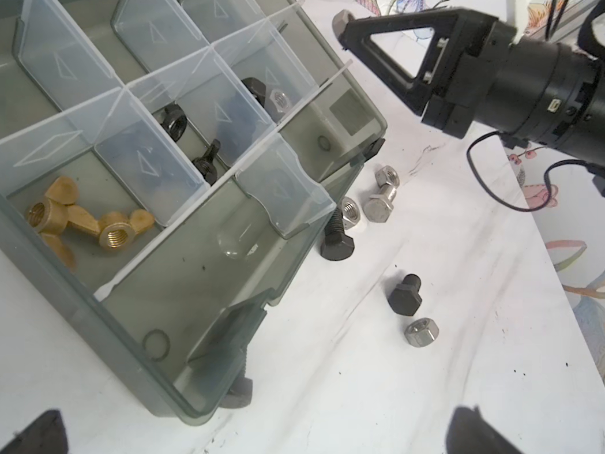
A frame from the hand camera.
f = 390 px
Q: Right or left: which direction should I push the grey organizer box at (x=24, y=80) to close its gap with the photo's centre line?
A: Right
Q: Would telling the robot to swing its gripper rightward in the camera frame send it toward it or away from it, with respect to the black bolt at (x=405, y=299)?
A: Toward it
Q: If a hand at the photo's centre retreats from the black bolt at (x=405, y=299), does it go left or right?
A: Left
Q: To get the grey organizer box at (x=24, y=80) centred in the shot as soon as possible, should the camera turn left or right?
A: Left
